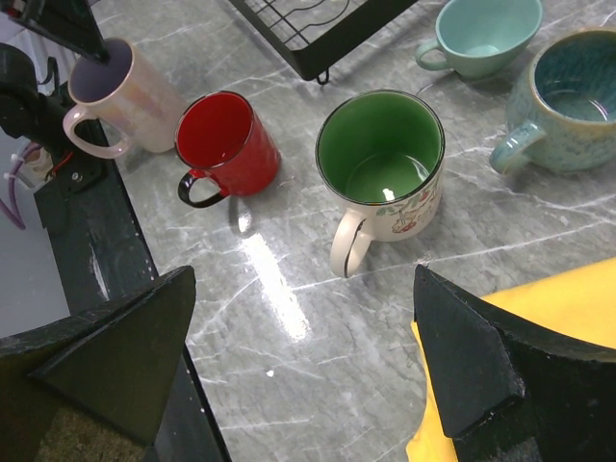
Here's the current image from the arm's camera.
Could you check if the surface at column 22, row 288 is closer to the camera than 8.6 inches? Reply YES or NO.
NO
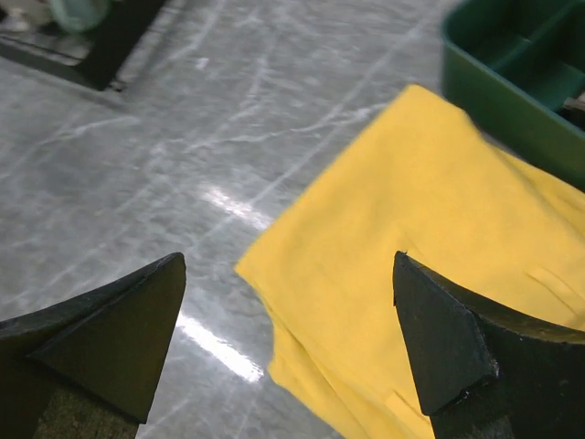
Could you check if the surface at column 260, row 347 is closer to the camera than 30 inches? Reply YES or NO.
YES
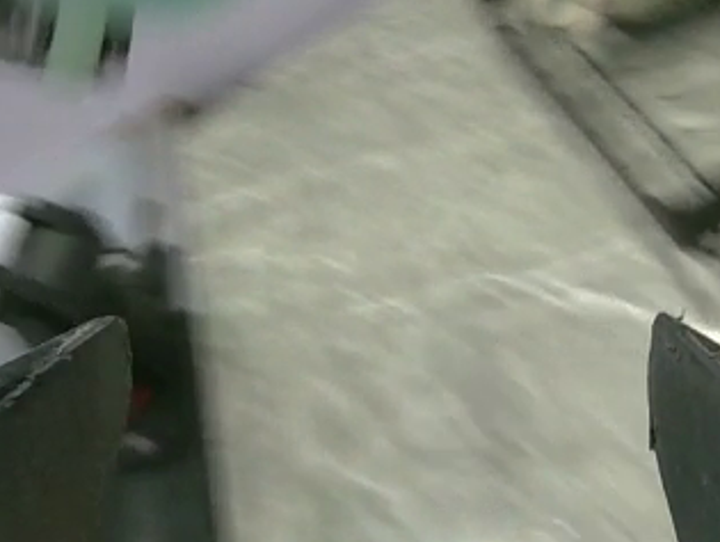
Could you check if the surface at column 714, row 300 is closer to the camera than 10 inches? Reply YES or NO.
NO
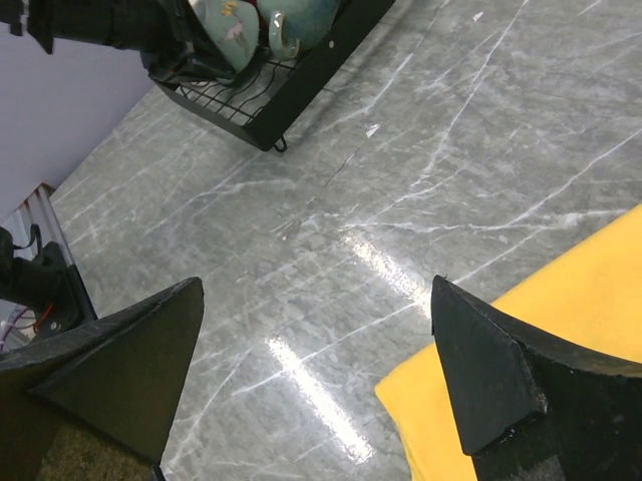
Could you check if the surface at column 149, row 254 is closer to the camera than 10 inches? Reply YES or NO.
NO
